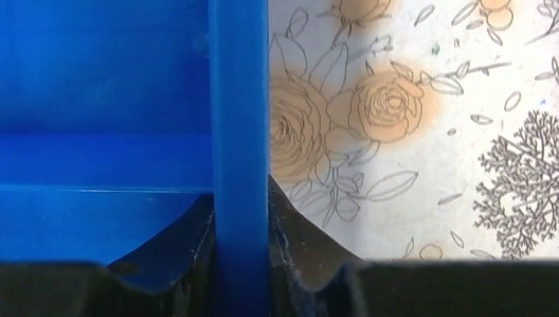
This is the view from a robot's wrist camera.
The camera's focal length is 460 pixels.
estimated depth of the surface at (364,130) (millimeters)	173
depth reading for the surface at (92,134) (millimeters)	169
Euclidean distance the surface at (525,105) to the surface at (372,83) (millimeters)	55
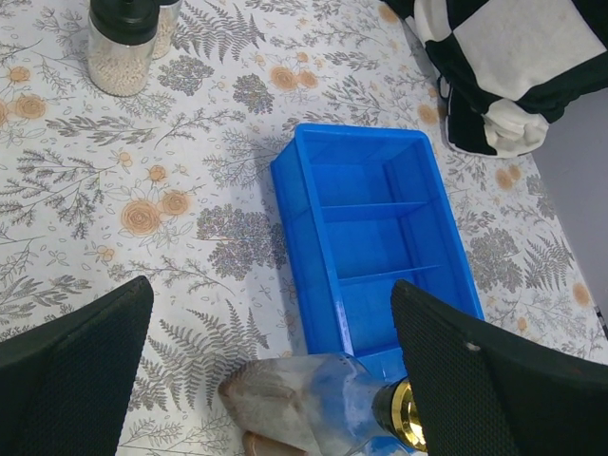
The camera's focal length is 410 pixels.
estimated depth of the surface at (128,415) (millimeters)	360
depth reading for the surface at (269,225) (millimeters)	490
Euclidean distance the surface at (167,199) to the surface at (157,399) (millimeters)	204
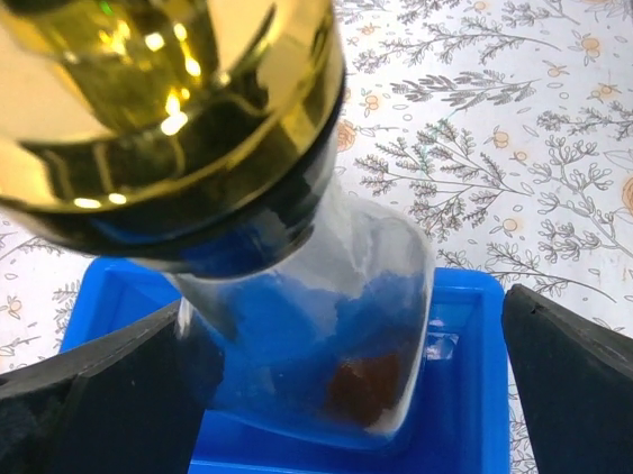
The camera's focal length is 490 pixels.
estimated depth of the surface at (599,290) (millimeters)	280
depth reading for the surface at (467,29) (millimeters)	382
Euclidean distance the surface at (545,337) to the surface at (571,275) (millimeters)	206
